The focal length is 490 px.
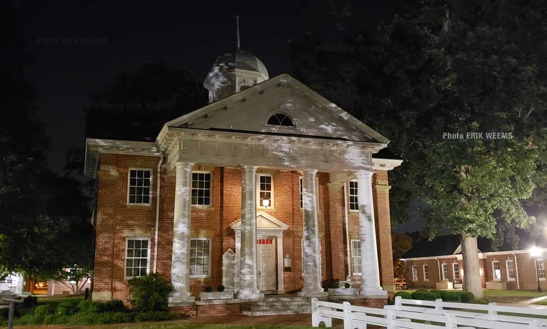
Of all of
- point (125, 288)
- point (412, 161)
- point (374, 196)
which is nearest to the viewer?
point (125, 288)

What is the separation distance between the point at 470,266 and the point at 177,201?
63.5 ft

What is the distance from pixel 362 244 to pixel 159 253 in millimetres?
8699

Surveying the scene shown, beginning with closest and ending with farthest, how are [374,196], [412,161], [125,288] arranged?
[125,288] → [374,196] → [412,161]

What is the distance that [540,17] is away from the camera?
27.6 meters

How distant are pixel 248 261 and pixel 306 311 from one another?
2.95m

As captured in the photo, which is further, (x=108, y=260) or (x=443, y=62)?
(x=443, y=62)

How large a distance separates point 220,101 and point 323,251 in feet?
30.5

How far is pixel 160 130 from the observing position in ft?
68.5

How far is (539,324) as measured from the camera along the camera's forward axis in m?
8.34

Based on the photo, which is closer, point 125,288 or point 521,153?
point 125,288

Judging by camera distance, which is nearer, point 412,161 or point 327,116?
point 327,116

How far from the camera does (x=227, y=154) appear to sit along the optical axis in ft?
64.5

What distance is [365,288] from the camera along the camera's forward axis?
20.6 meters

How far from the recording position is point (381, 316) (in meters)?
19.2

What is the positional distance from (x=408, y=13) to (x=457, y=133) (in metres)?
10.9

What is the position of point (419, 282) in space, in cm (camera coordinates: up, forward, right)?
(-1262, 5266, 1559)

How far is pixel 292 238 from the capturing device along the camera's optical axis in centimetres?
2362

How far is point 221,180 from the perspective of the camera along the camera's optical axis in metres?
22.9

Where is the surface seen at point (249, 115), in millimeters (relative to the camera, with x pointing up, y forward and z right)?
(2012, 20312, -970)

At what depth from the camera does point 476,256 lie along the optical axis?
29750mm

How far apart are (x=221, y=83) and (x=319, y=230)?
1011 cm

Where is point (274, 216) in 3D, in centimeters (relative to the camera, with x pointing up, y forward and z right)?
(-248, 2338, 6)
